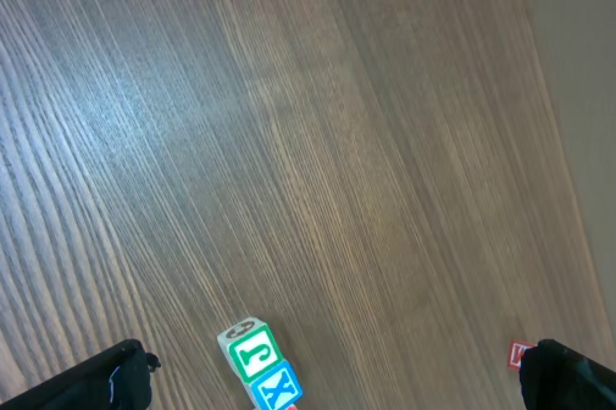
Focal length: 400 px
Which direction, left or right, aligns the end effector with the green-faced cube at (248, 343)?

left

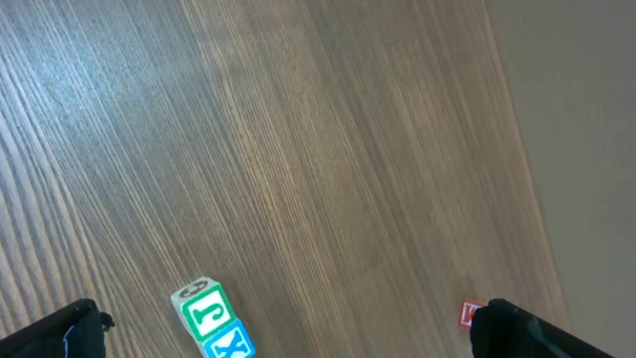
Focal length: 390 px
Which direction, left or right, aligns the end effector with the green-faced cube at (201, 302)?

left

